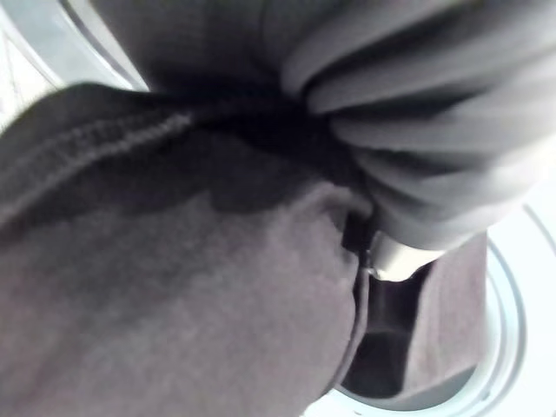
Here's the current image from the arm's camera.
less depth (pixel [535, 336] vs pixel [117, 105])	Pixel [117, 105]
pixel [418, 161] z-depth	2.6 inches
pixel [114, 13] camera range	2.3 inches
pixel [196, 248] depth (from camera)	2.7 inches
straight-line distance pixel [196, 248] to pixel [117, 105]	1.5 inches
estimated depth of pixel [432, 161]	2.5 inches
distance camera to pixel [245, 168]	3.2 inches
